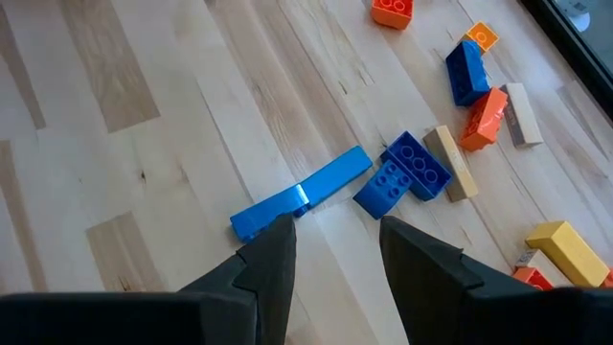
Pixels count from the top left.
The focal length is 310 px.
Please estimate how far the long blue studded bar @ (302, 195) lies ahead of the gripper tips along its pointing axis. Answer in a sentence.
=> Counting only the direction the gripper points, the long blue studded bar @ (302, 195) is ahead of the jaw tips by 15.6 centimetres.
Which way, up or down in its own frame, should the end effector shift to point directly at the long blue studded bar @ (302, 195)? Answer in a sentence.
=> In the gripper's own frame, the vertical direction toward the long blue studded bar @ (302, 195) is down.
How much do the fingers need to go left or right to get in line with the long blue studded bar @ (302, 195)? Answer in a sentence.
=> The off-center distance of the long blue studded bar @ (302, 195) from the gripper centerline is 1.9 centimetres left.
